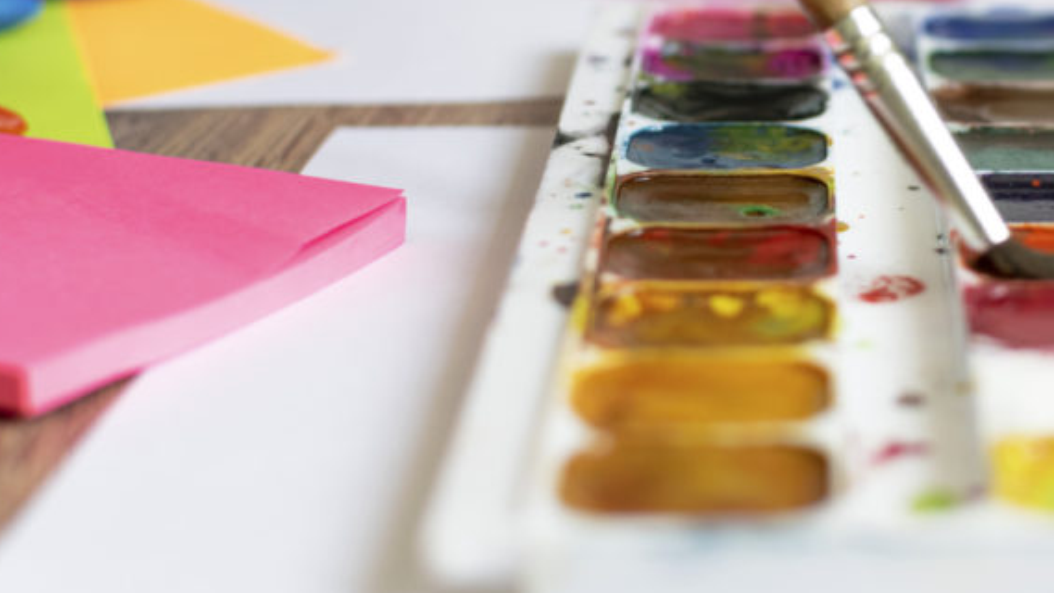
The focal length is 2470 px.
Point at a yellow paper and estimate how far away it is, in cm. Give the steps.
Location: (175, 41)
Opposite edges: (78, 34), (328, 54)
Size in pixels = sqrt((328 - 78)^2 + (54 - 34)^2) = 251 px
Actual size: about 4.5 cm
Distance from the camera = focal length * actual size / size in pixels = 2470 * 4.5 / 251 = 44.3 cm
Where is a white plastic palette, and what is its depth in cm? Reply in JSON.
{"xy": [869, 347], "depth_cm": 31.4}
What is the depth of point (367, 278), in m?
0.350
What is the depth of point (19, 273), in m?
0.331
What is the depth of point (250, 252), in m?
0.342
